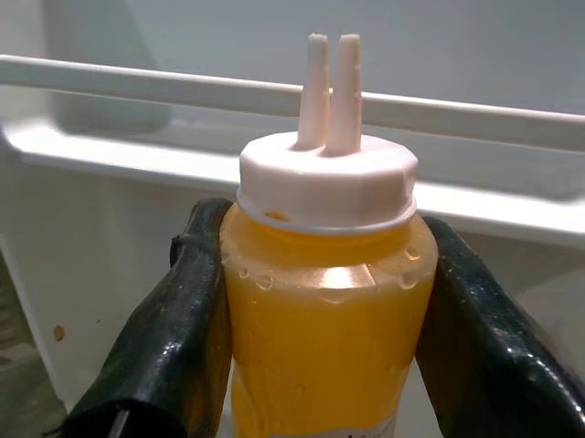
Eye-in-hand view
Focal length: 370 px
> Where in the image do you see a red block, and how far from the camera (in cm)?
red block not found
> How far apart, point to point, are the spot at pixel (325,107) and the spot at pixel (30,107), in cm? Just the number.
21.5
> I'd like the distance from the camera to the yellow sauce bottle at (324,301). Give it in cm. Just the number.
6.0
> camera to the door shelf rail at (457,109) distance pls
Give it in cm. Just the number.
14.4
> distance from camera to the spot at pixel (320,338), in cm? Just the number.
6.3
